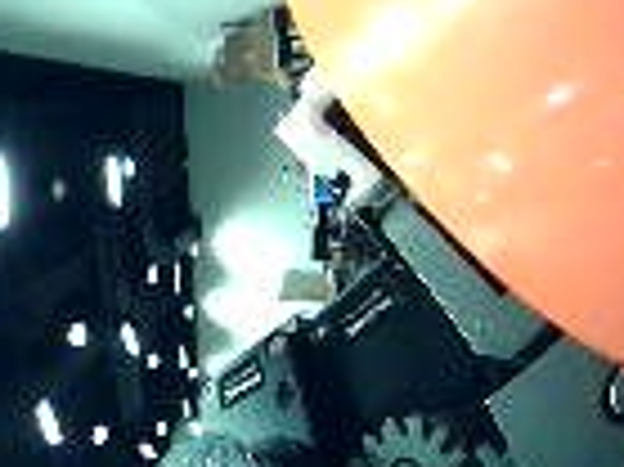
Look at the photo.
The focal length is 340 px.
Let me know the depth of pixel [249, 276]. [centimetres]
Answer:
roughly 657.2cm
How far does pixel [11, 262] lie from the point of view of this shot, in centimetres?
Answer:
roughly 266.2cm
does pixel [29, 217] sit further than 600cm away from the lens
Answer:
no
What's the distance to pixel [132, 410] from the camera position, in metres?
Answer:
roughly 4.792m
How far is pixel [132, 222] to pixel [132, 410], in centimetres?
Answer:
roughly 306.1cm
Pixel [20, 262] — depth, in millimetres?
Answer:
roughly 2781mm
